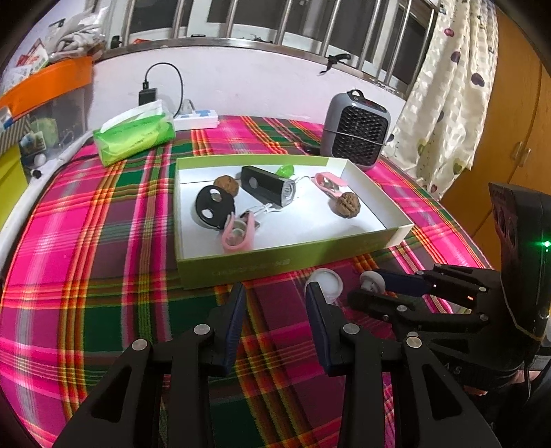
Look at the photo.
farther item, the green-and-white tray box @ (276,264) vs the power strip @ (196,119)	the power strip
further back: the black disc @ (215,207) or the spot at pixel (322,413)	the black disc @ (215,207)
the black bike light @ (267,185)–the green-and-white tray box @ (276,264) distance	0.089 m
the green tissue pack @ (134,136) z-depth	0.254 m
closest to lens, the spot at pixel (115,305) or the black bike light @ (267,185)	the spot at pixel (115,305)
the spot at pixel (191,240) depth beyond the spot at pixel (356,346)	0.110 m
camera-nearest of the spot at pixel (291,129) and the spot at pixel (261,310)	the spot at pixel (261,310)
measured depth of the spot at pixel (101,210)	0.177 m
